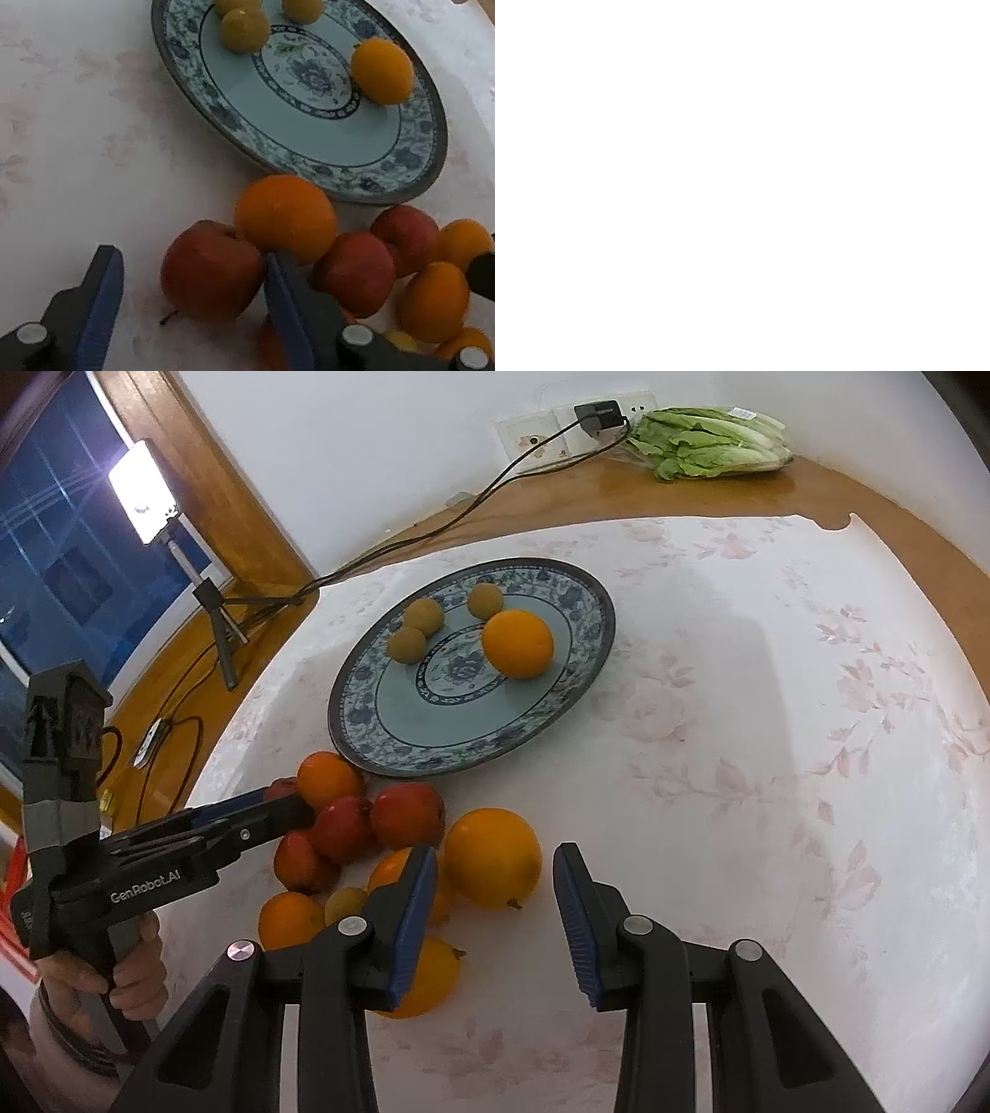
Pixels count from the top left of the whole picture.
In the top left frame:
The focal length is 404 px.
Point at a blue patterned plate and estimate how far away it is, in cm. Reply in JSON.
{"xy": [425, 126], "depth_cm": 20.1}
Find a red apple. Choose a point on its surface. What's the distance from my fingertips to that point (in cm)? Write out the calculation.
Where the fingertips would meet: at (189, 258), depth: about 13.1 cm
Red apple: at (212, 270), depth: about 10.9 cm
Forward = object depth - fingertip depth = 10.9 - 13.1 = -2.2 cm
Right of the fingertips: about 0.6 cm
Down from the fingertips: about -0.2 cm
Distance = sqrt(forward^2 + right^2 + down^2) = sqrt((-2.2)^2 + 0.6^2 + (-0.2)^2) = 2.3 cm
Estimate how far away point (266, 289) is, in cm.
11.5
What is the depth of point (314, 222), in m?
0.125
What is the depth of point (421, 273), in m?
0.135
